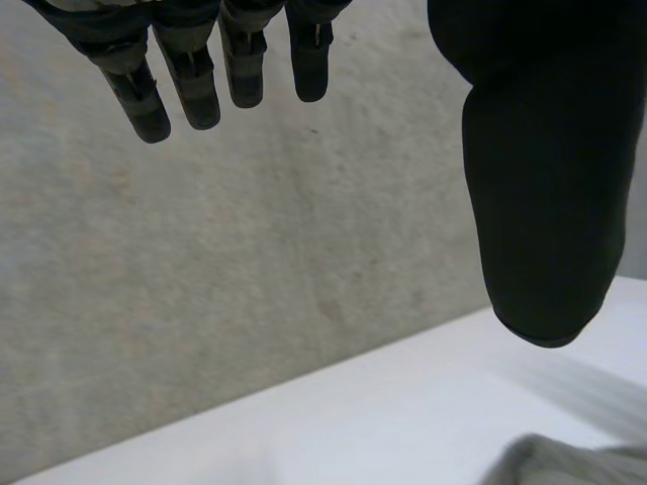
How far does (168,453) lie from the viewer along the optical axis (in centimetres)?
58.9

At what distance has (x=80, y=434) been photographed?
2.054ft

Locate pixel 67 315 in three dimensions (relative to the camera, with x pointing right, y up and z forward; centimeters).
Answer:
(-39.5, -10.7, 60.5)

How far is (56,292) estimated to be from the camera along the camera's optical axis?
597mm

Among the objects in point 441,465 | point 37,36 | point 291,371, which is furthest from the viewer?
point 291,371

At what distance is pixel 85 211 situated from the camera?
598 mm

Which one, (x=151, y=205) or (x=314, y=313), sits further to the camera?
(x=314, y=313)

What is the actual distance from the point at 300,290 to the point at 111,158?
1.219ft

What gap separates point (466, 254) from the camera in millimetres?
813

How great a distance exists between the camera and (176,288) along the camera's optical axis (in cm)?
64.8

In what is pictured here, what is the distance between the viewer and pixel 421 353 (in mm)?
712

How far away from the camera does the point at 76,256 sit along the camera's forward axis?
600mm

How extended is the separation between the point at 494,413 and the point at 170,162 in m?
0.60

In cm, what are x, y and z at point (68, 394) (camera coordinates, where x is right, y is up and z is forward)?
(-40.1, -23.3, 61.6)

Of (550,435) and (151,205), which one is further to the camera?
(151,205)

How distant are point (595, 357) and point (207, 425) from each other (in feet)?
1.97

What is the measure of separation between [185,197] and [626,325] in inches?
29.10

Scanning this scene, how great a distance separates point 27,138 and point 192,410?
49.3 cm

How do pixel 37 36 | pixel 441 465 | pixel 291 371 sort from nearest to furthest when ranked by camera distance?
pixel 441 465, pixel 37 36, pixel 291 371

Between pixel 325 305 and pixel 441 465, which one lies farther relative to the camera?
pixel 325 305

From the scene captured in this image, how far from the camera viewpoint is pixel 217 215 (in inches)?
25.90

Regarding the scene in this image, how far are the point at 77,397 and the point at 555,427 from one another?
682 mm

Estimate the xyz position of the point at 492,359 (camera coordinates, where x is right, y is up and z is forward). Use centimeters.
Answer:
(27.2, -18.4, 63.9)
